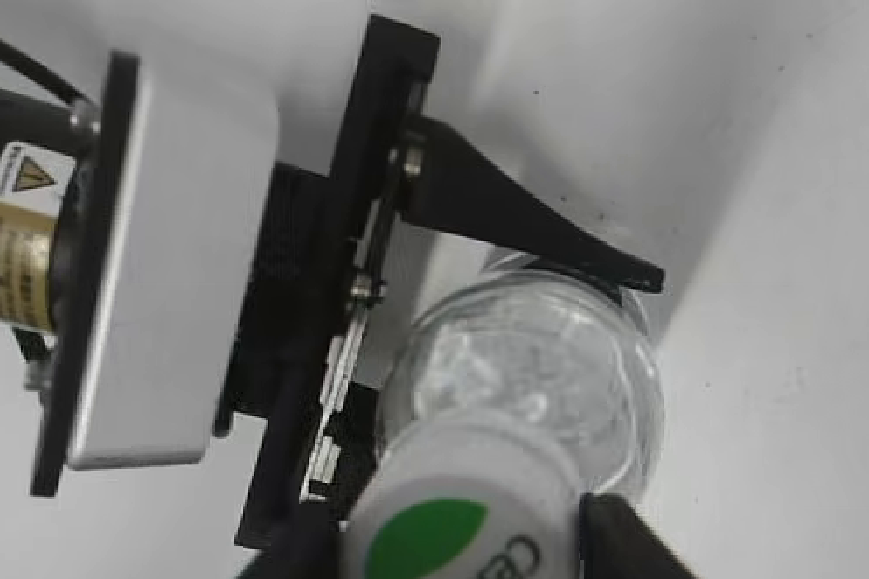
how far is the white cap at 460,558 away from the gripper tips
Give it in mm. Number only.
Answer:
15
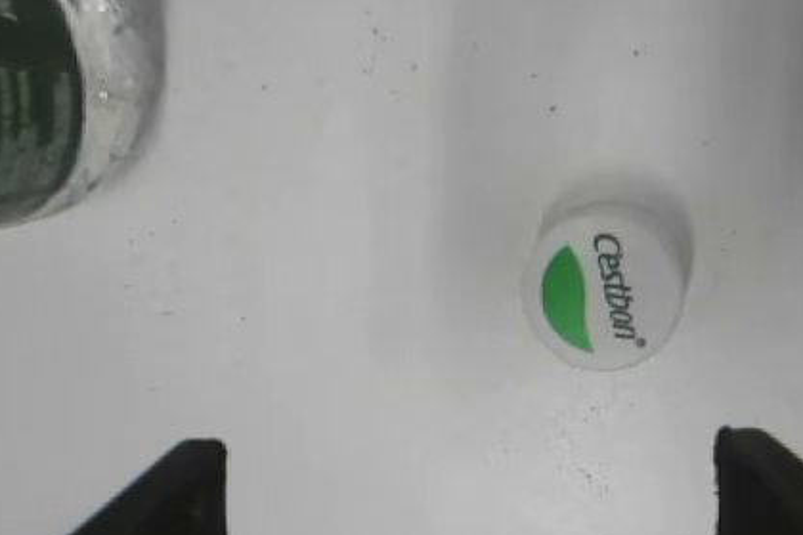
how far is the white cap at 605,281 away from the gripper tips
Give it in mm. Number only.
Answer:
64
